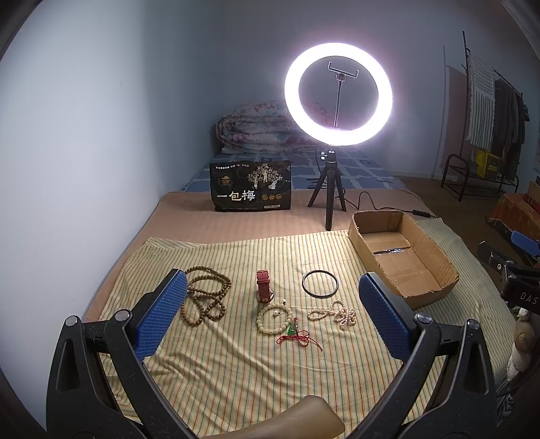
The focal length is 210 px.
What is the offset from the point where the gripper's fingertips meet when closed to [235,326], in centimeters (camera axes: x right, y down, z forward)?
(-5.7, 14.9, 16.9)

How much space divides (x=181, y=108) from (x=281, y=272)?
80.5cm

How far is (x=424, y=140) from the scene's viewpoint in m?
1.59

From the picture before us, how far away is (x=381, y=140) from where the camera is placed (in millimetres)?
1653

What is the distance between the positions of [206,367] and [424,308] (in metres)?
0.39

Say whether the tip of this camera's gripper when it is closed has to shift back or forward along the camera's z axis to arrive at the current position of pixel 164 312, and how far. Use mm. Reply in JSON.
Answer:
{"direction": "back", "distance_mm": 53}

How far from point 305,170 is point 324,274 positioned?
65.5 cm

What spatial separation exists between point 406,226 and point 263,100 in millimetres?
1412

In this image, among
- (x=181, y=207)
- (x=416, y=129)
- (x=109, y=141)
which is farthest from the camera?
(x=416, y=129)

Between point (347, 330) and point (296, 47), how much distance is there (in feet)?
5.77

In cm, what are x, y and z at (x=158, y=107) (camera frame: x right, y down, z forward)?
(-39.9, -37.6, 59.4)

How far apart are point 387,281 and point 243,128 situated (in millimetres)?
1130

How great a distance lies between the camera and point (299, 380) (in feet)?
0.71

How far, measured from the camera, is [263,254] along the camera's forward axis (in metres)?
0.45

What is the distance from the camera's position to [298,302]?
33.8 cm

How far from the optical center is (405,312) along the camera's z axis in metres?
0.06

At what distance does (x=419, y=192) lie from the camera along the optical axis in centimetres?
146.1

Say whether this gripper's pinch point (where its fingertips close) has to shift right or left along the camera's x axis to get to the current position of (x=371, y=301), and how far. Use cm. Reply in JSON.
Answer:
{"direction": "right", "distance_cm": 4.9}

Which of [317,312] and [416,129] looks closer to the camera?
[317,312]

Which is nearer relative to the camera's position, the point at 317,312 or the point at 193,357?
the point at 193,357

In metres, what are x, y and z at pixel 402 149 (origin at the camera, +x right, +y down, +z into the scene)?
(1.290, -0.625, 1.671)

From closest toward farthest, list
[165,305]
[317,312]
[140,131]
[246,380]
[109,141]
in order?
[165,305]
[246,380]
[317,312]
[109,141]
[140,131]

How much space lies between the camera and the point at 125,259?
0.41 meters

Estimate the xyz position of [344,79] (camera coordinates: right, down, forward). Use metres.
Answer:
(0.167, -0.301, 0.379)

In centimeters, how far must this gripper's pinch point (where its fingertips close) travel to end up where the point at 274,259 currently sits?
31.4

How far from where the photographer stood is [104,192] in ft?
1.26
